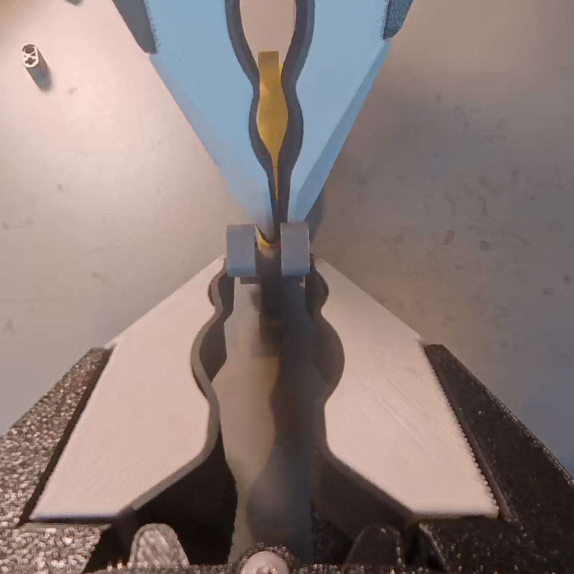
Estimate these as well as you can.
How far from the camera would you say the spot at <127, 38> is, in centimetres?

around 22.1 centimetres

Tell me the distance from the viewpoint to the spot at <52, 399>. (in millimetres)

around 80 millimetres

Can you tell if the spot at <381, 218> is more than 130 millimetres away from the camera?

yes

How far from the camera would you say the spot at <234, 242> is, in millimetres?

around 121 millimetres

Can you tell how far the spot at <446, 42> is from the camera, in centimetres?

around 21.9 centimetres

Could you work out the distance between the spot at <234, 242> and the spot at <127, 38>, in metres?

around 0.163 metres

